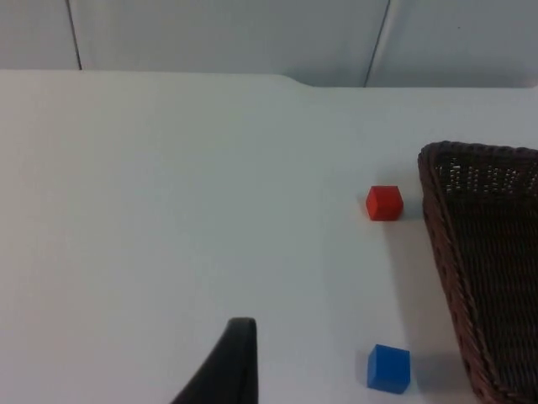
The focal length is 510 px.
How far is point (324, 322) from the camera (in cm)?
47.3
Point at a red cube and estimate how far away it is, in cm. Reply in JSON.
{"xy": [385, 203], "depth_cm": 54.3}
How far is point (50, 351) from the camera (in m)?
0.427
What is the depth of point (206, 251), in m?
0.511
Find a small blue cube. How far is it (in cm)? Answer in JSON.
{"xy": [388, 368], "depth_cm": 42.0}
